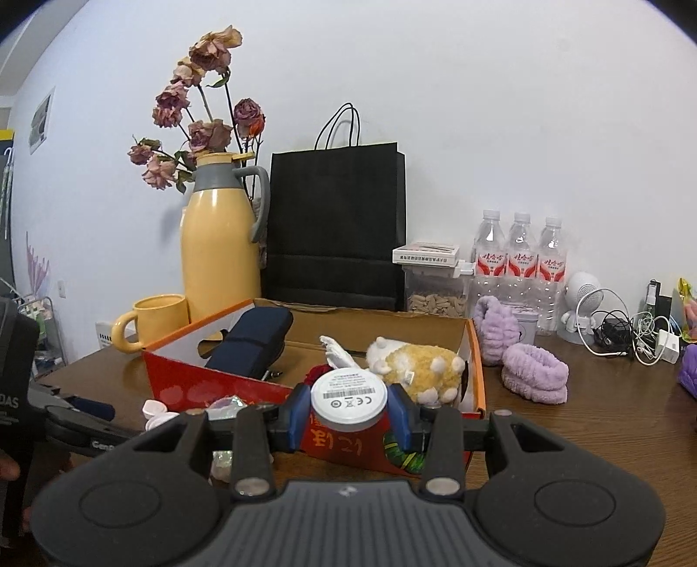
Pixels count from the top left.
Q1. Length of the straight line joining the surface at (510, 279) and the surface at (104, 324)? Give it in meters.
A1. roughly 1.382 m

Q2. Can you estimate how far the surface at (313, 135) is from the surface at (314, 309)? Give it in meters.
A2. roughly 0.410 m

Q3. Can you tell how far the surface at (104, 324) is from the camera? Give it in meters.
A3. roughly 1.038 m

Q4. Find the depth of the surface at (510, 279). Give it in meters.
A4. roughly 0.542 m

